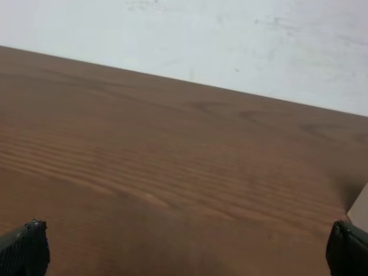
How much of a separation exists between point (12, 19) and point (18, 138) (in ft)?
1.216

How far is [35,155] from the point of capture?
0.359 m

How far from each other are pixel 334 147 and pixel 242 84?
21.7 centimetres

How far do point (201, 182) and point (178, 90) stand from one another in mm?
264

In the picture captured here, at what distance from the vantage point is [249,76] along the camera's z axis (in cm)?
59.1

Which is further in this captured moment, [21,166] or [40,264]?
[21,166]

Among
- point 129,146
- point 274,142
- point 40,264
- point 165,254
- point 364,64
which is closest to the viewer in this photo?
point 40,264

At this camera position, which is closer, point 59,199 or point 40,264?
point 40,264

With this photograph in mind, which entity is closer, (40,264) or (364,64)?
(40,264)

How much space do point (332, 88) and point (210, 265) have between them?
46.1 cm

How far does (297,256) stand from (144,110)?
1.039 feet

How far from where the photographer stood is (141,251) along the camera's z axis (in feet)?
0.891

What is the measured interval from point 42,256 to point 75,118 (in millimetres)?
375

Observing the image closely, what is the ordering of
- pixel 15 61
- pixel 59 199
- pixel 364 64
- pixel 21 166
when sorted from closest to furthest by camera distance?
1. pixel 59 199
2. pixel 21 166
3. pixel 364 64
4. pixel 15 61

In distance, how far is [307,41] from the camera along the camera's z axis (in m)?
0.536

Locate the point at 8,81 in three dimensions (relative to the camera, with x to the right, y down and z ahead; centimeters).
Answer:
(-31.0, -10.0, 51.1)

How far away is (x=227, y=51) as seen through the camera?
0.571 meters

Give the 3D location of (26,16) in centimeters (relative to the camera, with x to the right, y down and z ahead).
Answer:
(-33.1, -25.5, 60.5)

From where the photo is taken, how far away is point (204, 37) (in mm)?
565

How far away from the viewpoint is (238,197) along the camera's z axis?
35.1 cm

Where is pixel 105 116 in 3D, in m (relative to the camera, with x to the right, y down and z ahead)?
(-0.123, -0.034, 0.459)

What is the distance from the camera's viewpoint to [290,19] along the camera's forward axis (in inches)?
20.51

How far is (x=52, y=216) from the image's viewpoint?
290 mm
